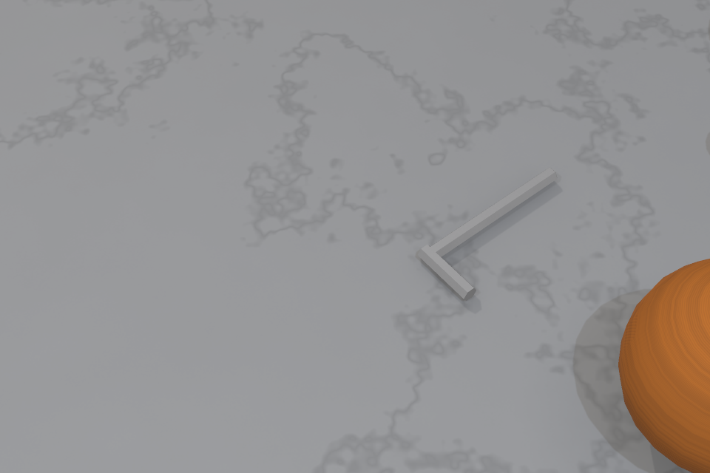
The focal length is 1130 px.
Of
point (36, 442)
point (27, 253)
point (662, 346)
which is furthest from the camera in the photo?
point (27, 253)

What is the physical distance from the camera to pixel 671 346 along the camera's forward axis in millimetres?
360

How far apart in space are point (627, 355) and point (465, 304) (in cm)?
8.1

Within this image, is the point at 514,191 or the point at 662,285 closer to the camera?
the point at 662,285

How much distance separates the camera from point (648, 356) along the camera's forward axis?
367mm

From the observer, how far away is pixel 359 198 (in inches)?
18.77

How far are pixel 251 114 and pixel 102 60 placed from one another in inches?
3.13

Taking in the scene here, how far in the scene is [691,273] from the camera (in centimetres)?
37.6

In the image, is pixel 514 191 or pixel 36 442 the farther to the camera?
pixel 514 191

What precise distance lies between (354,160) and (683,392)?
0.188 m

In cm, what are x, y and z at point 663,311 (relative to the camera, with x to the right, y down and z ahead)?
(10.0, 2.4, 36.9)

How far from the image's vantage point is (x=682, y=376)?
0.356m

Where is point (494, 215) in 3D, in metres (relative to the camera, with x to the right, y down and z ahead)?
(0.057, -0.009, 0.464)

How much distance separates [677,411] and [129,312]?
8.22 inches

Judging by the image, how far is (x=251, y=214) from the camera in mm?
472

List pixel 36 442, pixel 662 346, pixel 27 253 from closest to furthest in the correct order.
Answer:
pixel 662 346 < pixel 36 442 < pixel 27 253

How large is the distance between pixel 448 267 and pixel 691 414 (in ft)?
0.402

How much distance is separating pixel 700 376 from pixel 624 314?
0.088 meters

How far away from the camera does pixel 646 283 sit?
44.9 cm

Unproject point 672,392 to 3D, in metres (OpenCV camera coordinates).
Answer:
(0.100, 0.049, 0.359)

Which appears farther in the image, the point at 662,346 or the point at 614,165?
the point at 614,165

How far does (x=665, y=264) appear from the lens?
0.455 metres

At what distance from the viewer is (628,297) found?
445 millimetres
